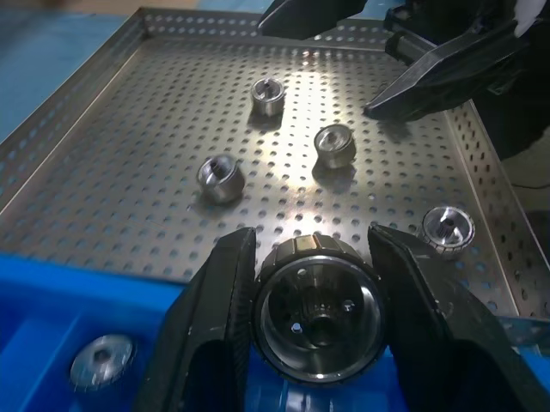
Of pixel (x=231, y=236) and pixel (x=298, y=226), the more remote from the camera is pixel (x=298, y=226).
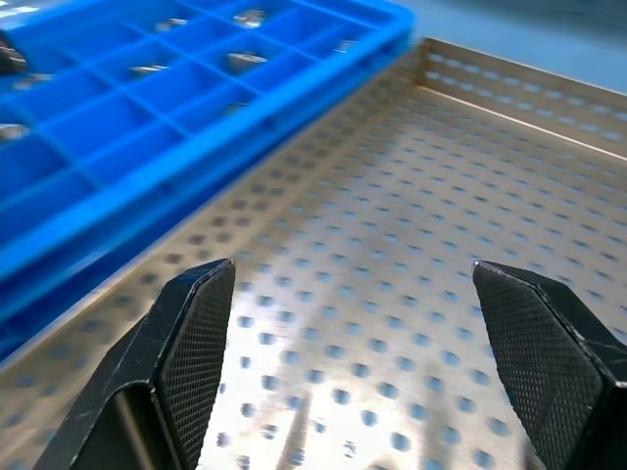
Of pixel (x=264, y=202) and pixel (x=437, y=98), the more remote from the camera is pixel (x=437, y=98).
